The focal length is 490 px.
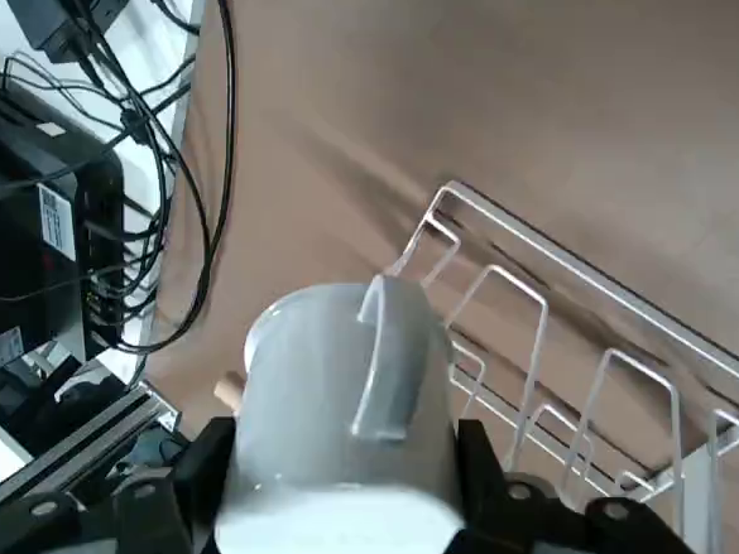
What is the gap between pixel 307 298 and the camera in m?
0.151

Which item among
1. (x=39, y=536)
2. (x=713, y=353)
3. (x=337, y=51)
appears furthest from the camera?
(x=337, y=51)

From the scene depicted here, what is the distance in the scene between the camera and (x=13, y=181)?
431 millimetres

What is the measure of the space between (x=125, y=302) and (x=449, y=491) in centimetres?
51.1

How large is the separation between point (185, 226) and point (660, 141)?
1.247 ft

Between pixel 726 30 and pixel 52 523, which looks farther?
pixel 726 30

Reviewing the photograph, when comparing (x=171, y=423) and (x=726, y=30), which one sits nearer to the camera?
(x=726, y=30)

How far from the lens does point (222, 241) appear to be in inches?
17.07

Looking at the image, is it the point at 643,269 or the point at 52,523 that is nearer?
the point at 52,523

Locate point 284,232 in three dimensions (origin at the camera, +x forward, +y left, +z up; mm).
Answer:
(393, 68, 35)

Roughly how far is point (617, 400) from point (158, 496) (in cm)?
29.9

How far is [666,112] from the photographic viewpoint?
23.7cm

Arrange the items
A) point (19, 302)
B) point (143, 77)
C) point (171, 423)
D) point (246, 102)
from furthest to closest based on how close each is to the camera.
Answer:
point (171, 423) > point (19, 302) > point (143, 77) > point (246, 102)

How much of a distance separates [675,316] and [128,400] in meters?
0.589

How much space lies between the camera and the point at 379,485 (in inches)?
4.35

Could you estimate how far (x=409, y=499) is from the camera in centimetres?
11.3

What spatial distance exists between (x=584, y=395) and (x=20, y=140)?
1.700ft

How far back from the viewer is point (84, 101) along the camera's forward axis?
1.485 ft

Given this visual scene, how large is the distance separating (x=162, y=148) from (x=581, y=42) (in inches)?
13.18

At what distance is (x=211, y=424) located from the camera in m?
0.139

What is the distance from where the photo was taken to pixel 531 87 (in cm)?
26.2

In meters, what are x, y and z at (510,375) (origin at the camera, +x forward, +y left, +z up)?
(0.347, -0.100, -0.070)

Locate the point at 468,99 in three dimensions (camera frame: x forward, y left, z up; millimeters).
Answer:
(280, -57, 102)
